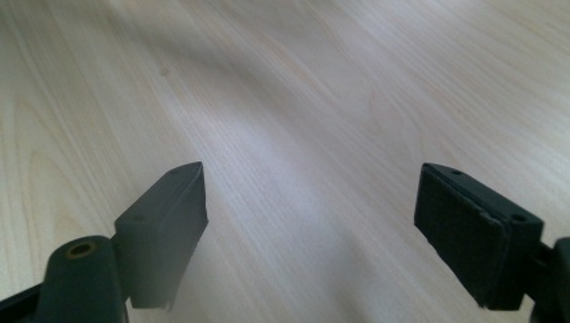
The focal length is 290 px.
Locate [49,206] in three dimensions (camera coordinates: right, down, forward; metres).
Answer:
(-0.114, 0.022, 0.140)

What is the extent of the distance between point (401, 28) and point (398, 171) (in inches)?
4.76

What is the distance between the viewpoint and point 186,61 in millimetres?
190

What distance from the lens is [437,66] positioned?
7.79 inches

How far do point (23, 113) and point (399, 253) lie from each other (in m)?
0.22

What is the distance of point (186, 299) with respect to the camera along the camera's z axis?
12.4cm

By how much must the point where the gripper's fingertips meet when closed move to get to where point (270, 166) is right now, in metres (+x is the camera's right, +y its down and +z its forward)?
(-0.016, -0.004, 0.044)

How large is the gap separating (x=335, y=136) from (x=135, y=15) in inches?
6.69

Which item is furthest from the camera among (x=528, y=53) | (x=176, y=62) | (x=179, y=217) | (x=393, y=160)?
(x=528, y=53)

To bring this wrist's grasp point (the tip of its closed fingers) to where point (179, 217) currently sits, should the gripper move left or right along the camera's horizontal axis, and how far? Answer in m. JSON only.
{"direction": "left", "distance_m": 0.036}

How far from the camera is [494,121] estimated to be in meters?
0.18

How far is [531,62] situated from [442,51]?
6.4 cm

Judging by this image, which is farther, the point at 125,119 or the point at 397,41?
the point at 397,41

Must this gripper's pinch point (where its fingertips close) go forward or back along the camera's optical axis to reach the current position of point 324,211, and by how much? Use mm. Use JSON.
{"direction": "forward", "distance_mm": 33}

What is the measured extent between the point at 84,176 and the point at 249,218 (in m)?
0.09

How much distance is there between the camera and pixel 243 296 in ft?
0.41

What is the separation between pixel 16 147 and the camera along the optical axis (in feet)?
0.51

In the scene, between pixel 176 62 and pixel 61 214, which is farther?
pixel 176 62

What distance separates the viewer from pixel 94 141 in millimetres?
158

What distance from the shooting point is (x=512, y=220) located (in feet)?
0.21

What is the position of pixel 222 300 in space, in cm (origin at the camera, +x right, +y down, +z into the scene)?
(-2.7, 6.0, 12.5)

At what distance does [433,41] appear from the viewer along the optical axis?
21.1 centimetres

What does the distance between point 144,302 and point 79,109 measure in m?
0.15

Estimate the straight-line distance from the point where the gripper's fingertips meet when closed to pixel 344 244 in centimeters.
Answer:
4.6

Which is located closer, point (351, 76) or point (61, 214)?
point (61, 214)

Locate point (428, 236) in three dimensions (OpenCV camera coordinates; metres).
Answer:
(0.046, 0.024, 0.093)

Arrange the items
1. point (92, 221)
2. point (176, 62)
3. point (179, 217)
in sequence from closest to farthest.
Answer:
point (179, 217) < point (92, 221) < point (176, 62)
